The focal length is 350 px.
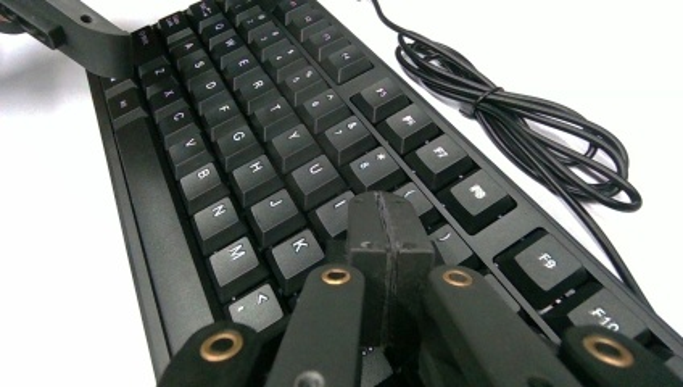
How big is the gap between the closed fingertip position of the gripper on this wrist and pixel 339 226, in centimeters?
1.1

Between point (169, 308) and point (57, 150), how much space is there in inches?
5.11

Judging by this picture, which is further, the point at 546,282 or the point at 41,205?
the point at 41,205

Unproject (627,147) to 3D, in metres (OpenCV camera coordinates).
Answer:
(0.116, -0.019, 0.141)

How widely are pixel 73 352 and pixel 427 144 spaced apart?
14.8 cm

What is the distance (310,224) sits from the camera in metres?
0.12

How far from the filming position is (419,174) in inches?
4.92

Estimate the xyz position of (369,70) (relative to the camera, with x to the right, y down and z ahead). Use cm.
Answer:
(1.3, -5.5, 15.6)

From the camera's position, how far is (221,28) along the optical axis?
18.6 centimetres

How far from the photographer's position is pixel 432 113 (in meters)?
0.14

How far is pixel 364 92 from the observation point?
0.474ft

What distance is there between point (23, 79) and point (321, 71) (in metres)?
0.20

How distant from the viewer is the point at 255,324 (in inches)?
4.06

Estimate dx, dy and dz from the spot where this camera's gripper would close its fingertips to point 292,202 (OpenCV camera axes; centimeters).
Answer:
(-2.6, -0.3, 1.1)

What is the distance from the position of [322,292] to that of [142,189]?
0.11 metres

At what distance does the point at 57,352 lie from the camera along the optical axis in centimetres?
12.5

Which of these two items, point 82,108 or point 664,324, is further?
point 82,108

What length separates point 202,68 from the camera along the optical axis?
0.562 ft

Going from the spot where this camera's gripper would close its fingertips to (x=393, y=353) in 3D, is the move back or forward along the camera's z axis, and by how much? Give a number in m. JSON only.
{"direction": "back", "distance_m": 0.034}

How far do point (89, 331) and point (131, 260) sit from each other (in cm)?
3.1

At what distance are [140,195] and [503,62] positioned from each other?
0.583 feet

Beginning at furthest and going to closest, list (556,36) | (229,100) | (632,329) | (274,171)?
(556,36) → (229,100) → (274,171) → (632,329)

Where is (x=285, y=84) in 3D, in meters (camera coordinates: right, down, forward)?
(-0.025, -0.049, 0.157)

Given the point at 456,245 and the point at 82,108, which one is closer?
the point at 456,245

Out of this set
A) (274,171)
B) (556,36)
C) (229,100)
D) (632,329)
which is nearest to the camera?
(632,329)

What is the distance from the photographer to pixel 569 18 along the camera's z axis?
0.19 metres

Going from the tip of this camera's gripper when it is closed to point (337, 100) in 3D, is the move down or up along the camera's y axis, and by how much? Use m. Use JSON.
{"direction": "up", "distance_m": 0.045}
